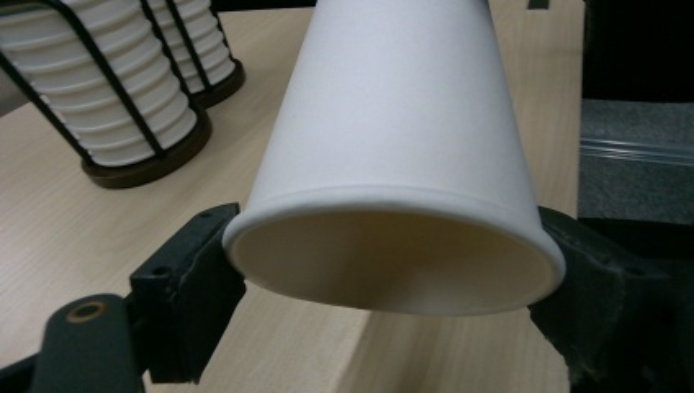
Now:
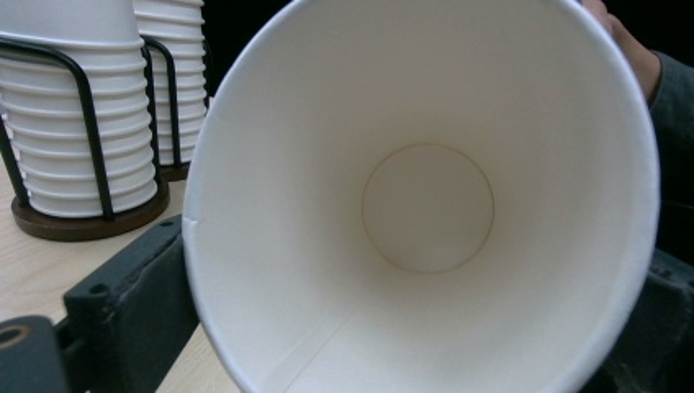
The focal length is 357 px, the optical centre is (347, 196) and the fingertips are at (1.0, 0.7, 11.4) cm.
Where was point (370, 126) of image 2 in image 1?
out of view
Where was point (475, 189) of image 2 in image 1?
out of view
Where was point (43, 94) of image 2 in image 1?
[46, 45]
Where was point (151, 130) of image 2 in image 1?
[167, 58]
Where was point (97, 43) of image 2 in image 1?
out of view
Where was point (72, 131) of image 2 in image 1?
[90, 77]
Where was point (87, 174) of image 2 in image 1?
[124, 118]
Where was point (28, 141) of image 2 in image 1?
[61, 100]
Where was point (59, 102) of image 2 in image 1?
[64, 49]
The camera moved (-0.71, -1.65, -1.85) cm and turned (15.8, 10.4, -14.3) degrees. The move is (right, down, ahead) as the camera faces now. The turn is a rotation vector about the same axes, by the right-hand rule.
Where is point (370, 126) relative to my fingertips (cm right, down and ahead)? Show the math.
In image 1: out of view, so can't triangulate
Depth ≈ 9.8 cm
Right of the camera = (x - centre x) · depth / focal length = (370 - 347) · 9.8 / 357 = 0.6 cm
Down from the camera = (y - centre y) · depth / focal length = (126 - 196) · 9.8 / 357 = -1.9 cm
Offset = (right, down, depth) - fingertips = (0.6, -1.9, 9.8) - (1.0, 0.7, 11.4) = (-0.4, -2.6, -1.6) cm
Between the fingers? no
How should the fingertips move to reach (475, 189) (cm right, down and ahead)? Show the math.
In image 1: out of view, so can't triangulate
Depth ≈ 10.6 cm
Right of the camera = (x - centre x) · depth / focal length = (475 - 347) · 10.6 / 357 = 3.8 cm
Down from the camera = (y - centre y) · depth / focal length = (189 - 196) · 10.6 / 357 = -0.2 cm
Offset = (right, down, depth) - fingertips = (3.8, -0.2, 10.6) - (1.0, 0.7, 11.4) = (2.8, -0.9, -0.8) cm
Between the fingers? maybe
